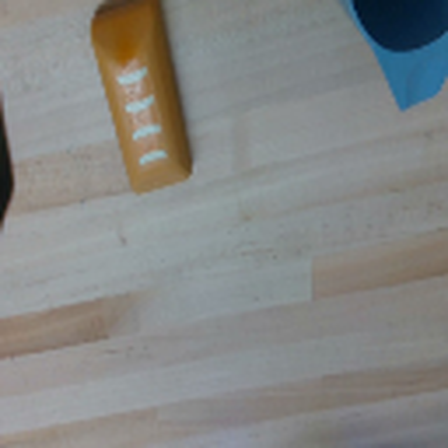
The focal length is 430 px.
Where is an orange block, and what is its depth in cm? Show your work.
Pixel: (141, 92)
Edges: (111, 99), (176, 86)
Apparent size = √((176 - 111)² + (99 - 86)²) = 66 px
Physical size ≈ 4.5 cm
Depth = focal length × physical size / apparent size = 430 × 4.5 / 66 = 29.3 cm
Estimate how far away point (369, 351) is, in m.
0.422
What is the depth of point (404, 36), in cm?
24.7
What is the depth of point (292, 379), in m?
0.434
